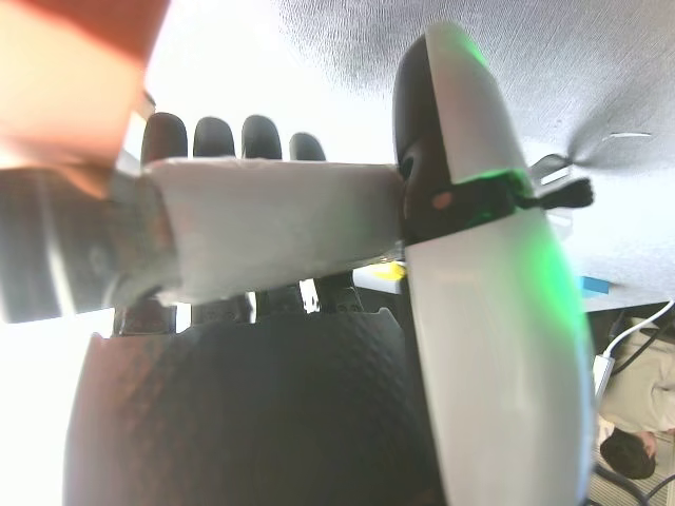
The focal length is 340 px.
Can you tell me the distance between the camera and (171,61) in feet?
0.540

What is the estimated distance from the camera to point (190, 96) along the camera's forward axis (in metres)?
0.190

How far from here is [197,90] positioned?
0.183 metres

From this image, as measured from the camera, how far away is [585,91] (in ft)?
0.432

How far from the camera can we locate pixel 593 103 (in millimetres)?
137

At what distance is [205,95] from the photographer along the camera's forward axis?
0.188 meters

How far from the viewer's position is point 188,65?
0.544ft

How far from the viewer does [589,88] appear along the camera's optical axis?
13.0cm

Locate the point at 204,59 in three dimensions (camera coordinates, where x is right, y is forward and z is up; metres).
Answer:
(-0.066, 0.160, 0.104)

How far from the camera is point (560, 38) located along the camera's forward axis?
4.39 inches
